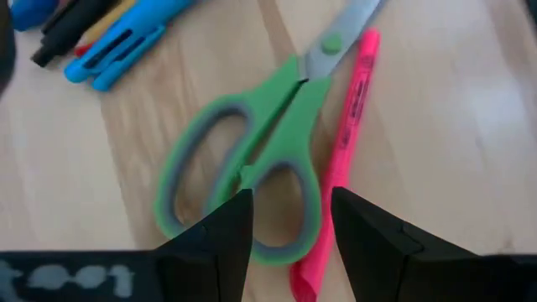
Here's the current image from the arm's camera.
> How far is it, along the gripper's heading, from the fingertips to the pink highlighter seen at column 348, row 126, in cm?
2.9 cm
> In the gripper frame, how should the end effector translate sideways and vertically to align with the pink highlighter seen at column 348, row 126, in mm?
right: 27 mm, up: 24 mm
